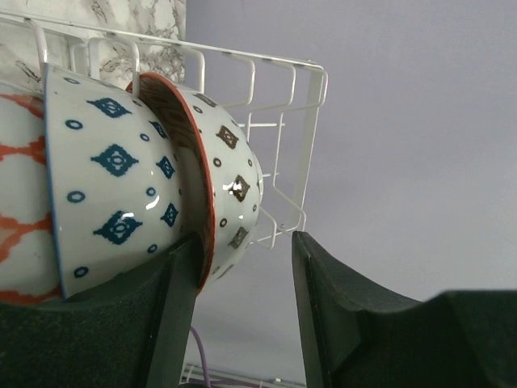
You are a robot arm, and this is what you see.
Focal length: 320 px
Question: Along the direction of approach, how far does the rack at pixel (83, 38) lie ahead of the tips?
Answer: 0.193 m

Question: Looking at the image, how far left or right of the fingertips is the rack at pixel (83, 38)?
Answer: left 0.142 m

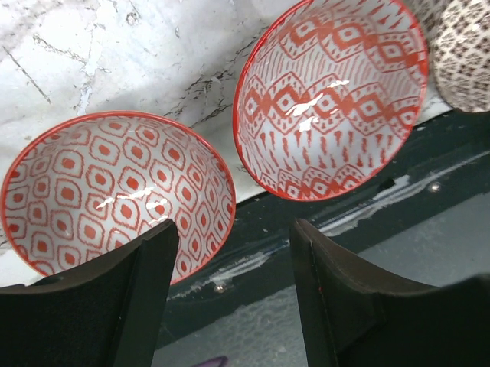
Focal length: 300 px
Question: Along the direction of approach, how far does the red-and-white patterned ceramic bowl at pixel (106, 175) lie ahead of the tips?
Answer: 0.051 m

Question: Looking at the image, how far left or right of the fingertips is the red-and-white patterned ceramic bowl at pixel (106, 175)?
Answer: left 0.085 m

